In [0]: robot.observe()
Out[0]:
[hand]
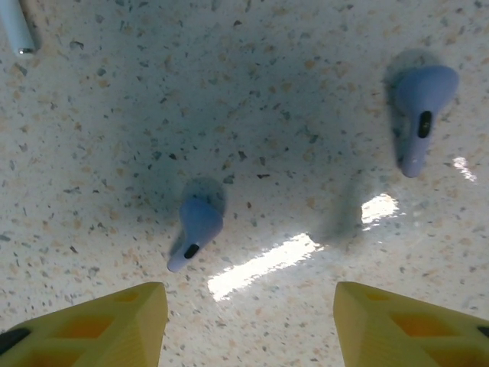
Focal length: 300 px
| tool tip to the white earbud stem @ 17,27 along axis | 3.3 centimetres |
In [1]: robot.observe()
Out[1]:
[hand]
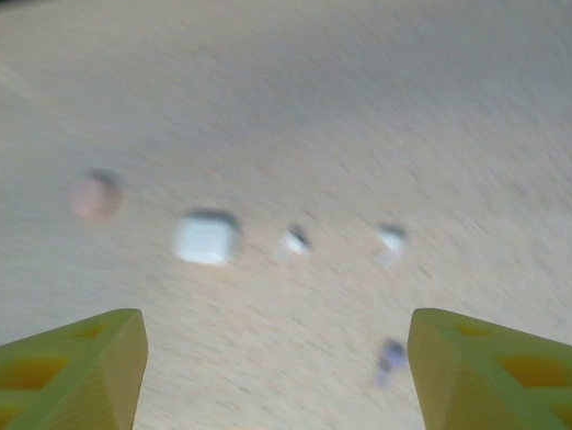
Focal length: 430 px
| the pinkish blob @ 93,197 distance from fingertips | 42.1 centimetres |
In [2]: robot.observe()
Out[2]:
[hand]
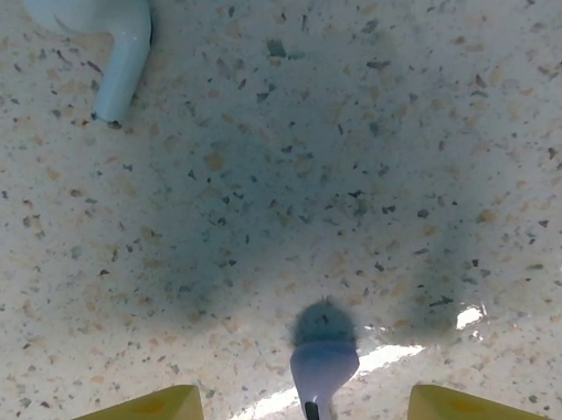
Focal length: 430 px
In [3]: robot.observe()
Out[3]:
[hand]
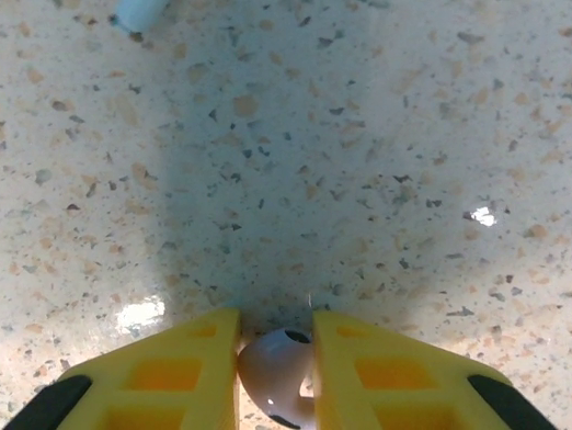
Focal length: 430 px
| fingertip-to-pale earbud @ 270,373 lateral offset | 0.1 centimetres left |
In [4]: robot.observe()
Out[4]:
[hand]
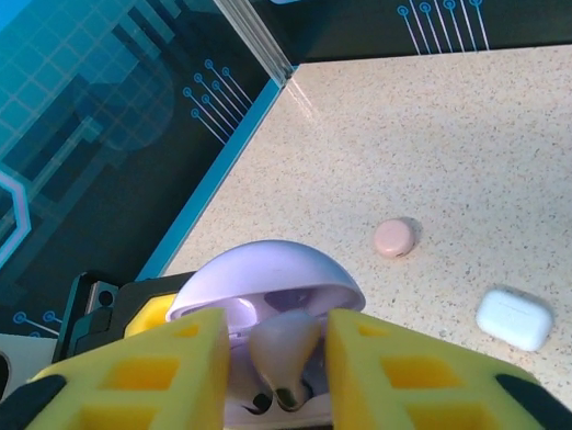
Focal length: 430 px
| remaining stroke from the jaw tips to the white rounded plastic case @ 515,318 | 22.2 centimetres |
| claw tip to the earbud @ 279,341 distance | 0.4 centimetres |
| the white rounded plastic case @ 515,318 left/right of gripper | Right |
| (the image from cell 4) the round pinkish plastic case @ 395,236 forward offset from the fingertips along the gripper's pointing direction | 35.6 centimetres |
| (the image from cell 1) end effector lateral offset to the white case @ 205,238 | 6.3 centimetres left |
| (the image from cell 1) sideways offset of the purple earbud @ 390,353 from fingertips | 9.3 centimetres right |
